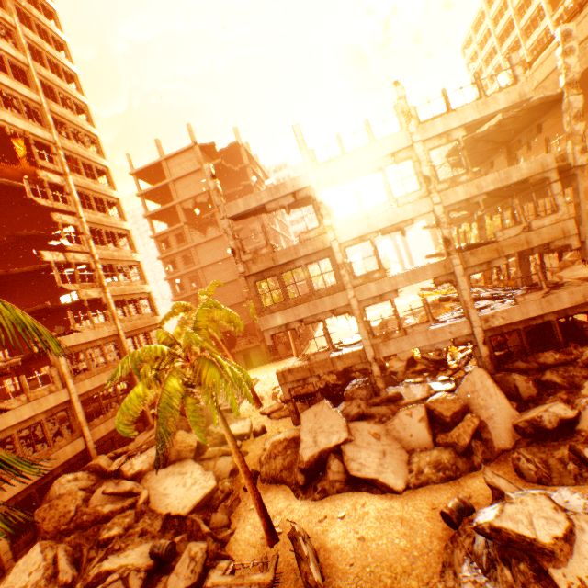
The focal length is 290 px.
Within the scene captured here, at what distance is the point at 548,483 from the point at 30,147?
3456cm

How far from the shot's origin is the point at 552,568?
588cm

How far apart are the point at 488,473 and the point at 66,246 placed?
85.1ft

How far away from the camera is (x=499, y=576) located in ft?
21.2

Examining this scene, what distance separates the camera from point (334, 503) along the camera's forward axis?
424 inches

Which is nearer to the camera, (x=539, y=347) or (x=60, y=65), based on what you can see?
(x=539, y=347)

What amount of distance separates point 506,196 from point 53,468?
1147 inches

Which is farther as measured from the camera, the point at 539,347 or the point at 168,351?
the point at 539,347

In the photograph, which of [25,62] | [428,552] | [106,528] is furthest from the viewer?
[25,62]

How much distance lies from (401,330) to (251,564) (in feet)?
35.2

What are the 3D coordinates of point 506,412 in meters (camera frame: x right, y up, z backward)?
(8.19, -4.55, -11.32)

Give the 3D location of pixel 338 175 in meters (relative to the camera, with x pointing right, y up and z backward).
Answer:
(2.19, 5.85, -14.45)

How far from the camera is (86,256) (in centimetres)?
2173

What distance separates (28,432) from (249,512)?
19488 mm

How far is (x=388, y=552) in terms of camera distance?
832cm

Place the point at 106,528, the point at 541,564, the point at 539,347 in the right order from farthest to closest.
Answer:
the point at 539,347
the point at 106,528
the point at 541,564

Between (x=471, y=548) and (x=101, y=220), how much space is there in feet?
95.4

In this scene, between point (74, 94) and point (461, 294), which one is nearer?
point (461, 294)

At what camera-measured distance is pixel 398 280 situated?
1418 centimetres

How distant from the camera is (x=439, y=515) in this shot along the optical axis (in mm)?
9031

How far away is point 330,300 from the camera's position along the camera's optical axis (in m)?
14.8

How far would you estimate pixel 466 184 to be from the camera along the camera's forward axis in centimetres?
1339

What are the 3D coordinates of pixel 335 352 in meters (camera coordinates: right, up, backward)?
(2.26, -3.16, -15.91)
